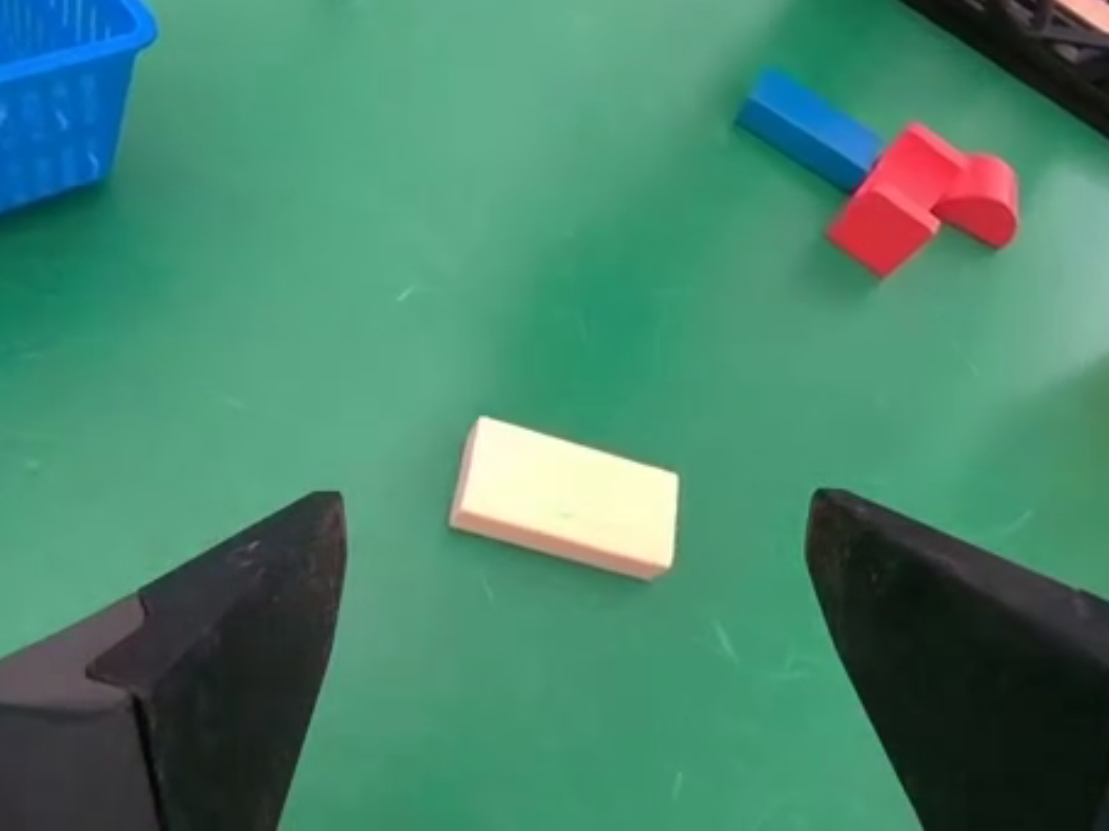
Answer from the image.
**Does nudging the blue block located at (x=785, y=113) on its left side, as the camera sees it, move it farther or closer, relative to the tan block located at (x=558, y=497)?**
Farther

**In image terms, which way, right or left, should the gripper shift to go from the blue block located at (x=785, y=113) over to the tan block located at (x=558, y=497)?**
Left

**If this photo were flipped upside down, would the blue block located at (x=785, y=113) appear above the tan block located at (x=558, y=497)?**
No

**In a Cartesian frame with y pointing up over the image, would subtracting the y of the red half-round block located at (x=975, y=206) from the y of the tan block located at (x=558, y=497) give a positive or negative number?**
Negative

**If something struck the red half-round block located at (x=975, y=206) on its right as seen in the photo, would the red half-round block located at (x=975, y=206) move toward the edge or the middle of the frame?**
The middle

